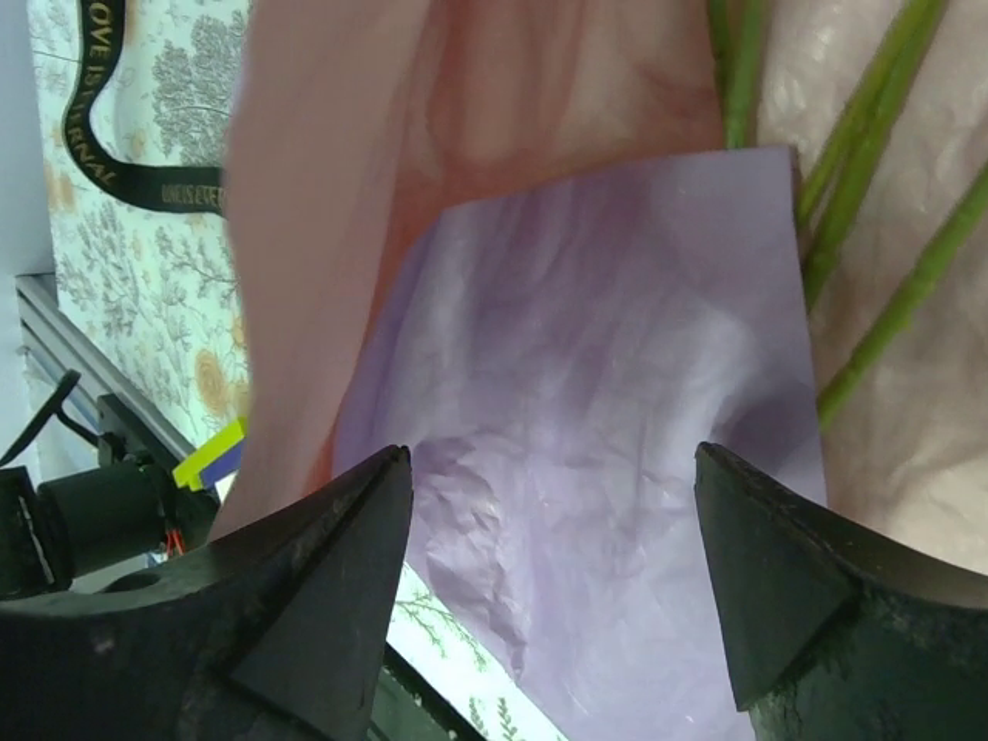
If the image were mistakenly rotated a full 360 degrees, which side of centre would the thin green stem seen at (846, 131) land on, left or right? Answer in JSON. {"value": "right"}
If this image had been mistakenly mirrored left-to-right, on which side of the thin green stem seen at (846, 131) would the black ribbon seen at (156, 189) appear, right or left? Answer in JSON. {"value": "right"}
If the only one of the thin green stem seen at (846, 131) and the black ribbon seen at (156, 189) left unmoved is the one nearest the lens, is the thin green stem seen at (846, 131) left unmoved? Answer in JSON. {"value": "yes"}
